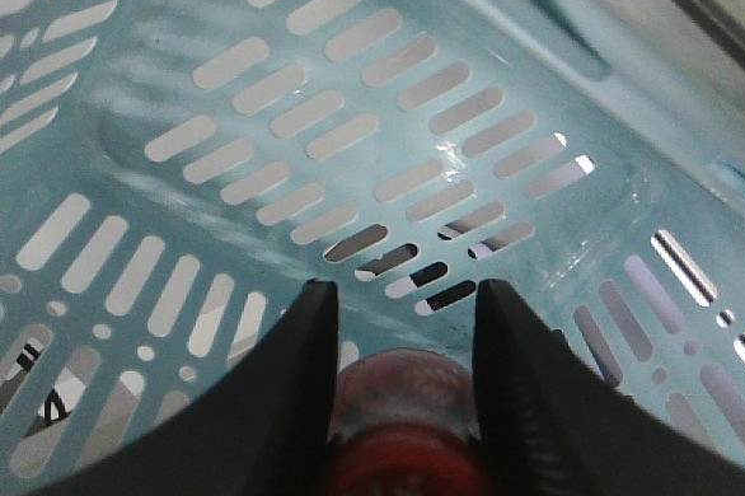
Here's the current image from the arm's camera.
Input: how far is the red coke @ 404,455 away from the gripper tips
Output: 34 mm.
